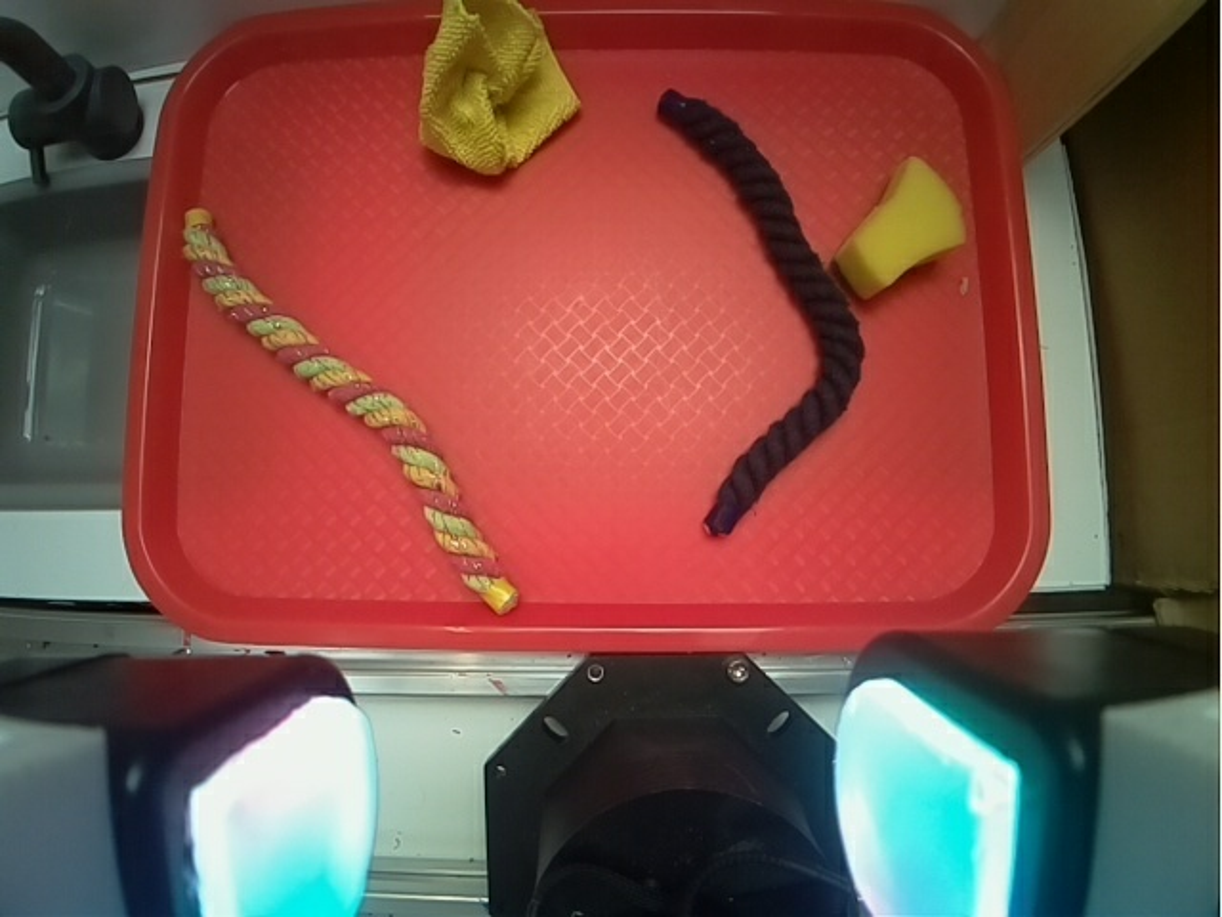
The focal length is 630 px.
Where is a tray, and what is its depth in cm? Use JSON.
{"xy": [592, 333], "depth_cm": 29.6}
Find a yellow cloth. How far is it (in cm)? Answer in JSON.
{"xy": [499, 96], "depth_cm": 28.9}
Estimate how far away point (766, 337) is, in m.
0.294
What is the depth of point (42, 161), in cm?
32.4
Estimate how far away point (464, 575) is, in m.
0.279
